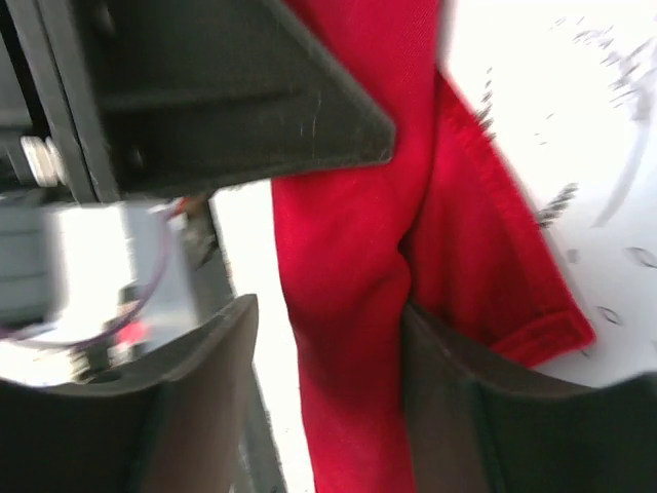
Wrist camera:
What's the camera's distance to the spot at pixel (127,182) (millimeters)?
Approximately 98 mm.
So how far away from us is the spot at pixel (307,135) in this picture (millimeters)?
I'd say 112 mm.
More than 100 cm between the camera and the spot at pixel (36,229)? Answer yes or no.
Yes
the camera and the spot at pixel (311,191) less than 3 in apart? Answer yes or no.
No
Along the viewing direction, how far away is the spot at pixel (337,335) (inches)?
The camera is 4.9 in from the spot at pixel (337,335).
